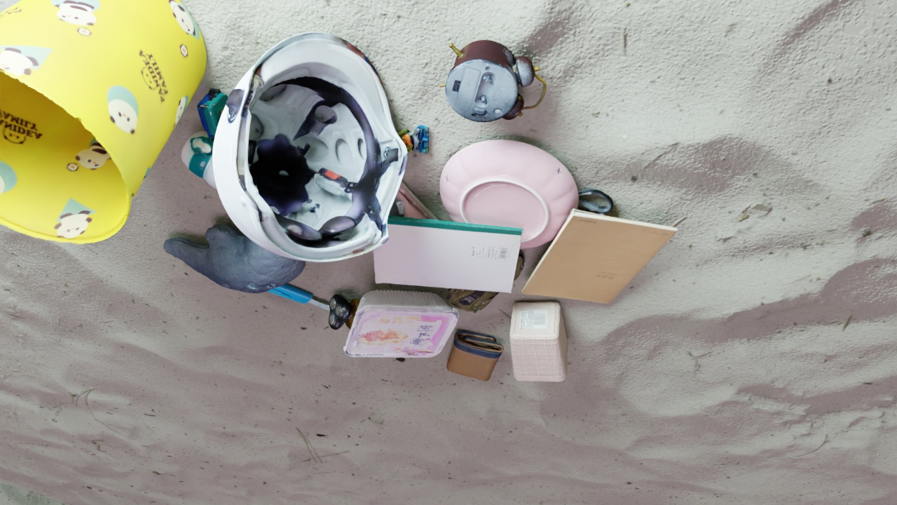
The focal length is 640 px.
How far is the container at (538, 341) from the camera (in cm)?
106.5
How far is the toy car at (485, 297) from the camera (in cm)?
100.9
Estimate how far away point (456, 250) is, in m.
0.923
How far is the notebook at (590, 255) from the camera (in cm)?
92.9
